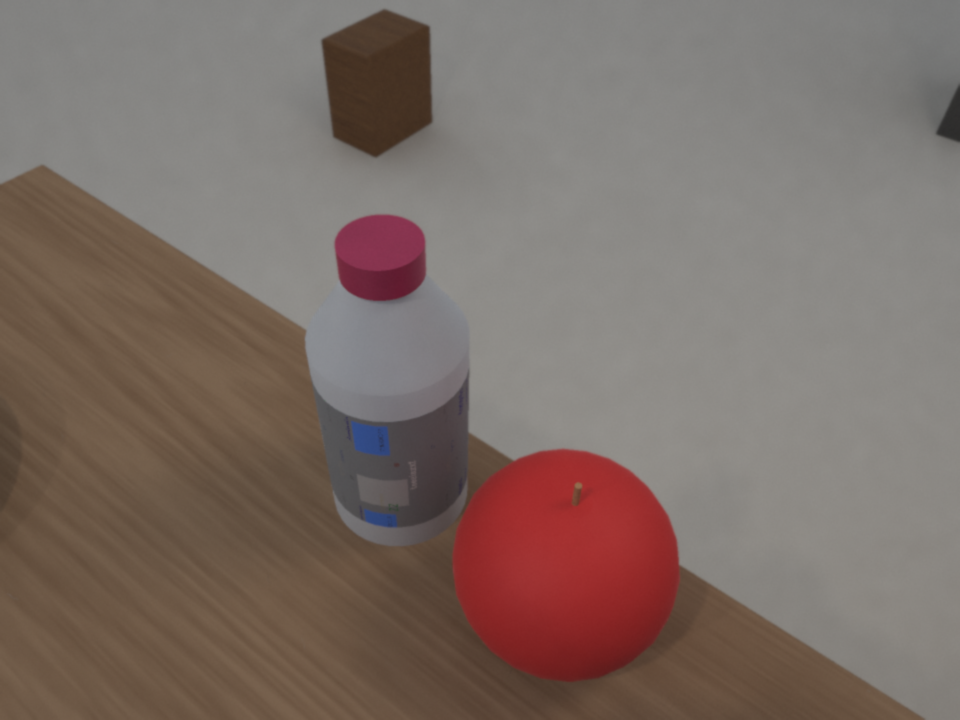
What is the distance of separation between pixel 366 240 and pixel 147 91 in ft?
7.33

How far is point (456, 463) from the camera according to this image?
335mm

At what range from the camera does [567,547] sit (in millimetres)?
270

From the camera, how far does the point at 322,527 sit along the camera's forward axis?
1.182ft

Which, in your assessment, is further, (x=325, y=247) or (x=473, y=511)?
(x=325, y=247)

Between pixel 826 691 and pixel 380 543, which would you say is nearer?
pixel 826 691

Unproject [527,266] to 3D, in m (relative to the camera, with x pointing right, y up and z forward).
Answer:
(0.101, 0.198, 1.744)

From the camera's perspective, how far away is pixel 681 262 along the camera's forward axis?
176.3 centimetres

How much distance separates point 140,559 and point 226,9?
2606 mm

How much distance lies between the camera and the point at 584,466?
294mm

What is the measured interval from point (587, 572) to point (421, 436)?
0.258 ft

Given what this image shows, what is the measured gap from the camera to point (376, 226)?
0.913ft

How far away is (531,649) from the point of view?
10.84 inches

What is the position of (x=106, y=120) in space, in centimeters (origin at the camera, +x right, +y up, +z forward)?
(-95.9, 61.5, 211.3)

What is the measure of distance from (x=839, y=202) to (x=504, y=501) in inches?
74.28

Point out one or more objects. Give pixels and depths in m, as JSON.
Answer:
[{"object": "bottle", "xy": [391, 386], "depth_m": 0.283}]

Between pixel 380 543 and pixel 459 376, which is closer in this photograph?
pixel 459 376

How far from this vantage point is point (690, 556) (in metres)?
1.27
